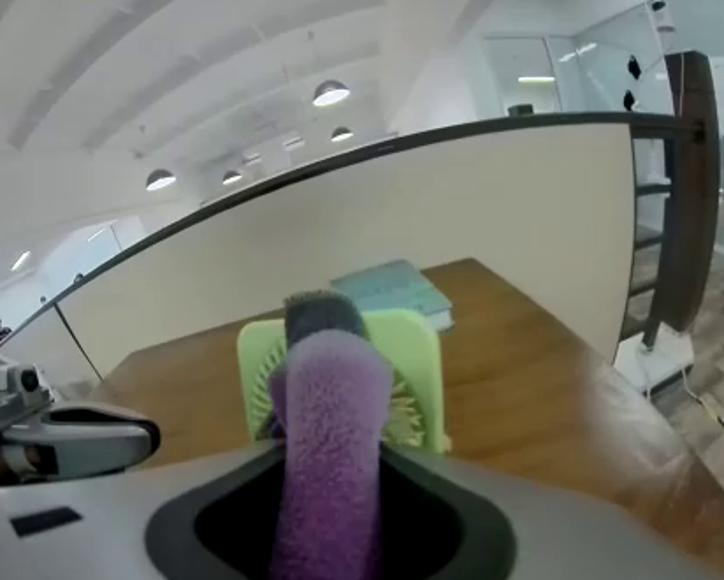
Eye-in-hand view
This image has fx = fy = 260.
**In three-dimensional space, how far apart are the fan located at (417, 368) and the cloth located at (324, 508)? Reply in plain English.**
A string stretched from the fan located at (417, 368) to the cloth located at (324, 508) would measure 7.3 centimeters.

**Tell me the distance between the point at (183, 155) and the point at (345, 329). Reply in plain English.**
Between the point at (183, 155) and the point at (345, 329), the distance is 632.0 centimeters.

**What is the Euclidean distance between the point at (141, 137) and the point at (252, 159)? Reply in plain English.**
A string stretched from the point at (141, 137) to the point at (252, 159) would measure 245.1 centimeters.

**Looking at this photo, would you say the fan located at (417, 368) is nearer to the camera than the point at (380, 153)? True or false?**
true

